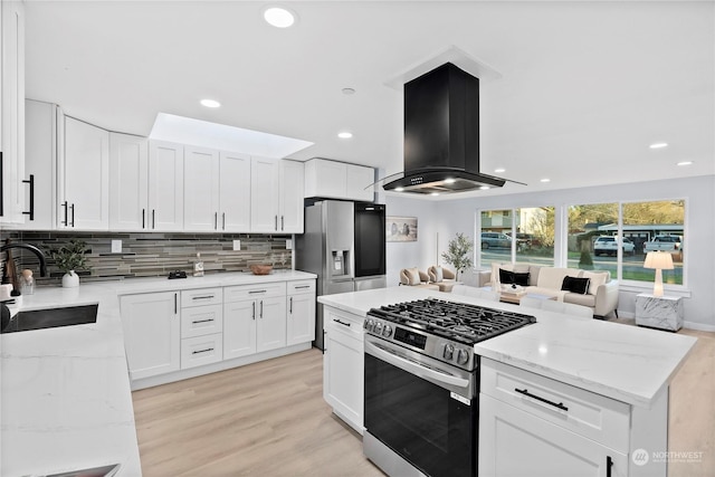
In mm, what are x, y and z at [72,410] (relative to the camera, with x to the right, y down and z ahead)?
(-725, 437, 855)

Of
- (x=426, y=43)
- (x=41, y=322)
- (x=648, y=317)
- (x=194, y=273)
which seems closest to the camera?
(x=426, y=43)

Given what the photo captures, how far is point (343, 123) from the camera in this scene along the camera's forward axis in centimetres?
289

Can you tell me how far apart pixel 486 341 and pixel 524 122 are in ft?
6.92

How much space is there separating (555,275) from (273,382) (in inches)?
214

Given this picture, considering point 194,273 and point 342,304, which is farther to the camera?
point 194,273

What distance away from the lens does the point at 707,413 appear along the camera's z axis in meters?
2.72

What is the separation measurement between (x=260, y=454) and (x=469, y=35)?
2.69m

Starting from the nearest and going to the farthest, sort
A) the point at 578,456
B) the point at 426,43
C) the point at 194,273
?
1. the point at 578,456
2. the point at 426,43
3. the point at 194,273

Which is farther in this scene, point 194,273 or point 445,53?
point 194,273

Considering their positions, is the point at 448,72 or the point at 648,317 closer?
the point at 448,72

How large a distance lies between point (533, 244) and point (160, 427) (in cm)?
716

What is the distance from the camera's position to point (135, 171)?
3.25 metres

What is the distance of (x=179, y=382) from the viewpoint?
3.18 m

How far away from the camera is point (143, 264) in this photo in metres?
3.54

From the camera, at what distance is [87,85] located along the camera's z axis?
2.19m

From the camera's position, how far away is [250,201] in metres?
3.92

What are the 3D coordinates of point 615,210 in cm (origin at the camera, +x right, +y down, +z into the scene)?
(467, -51, 610)

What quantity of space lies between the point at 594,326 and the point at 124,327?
11.4 ft

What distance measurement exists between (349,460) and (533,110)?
2808 mm

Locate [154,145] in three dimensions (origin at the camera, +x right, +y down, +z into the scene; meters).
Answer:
(-2.02, -0.92, 3.35)

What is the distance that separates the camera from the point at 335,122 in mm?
2867

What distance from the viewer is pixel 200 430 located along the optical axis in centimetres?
241
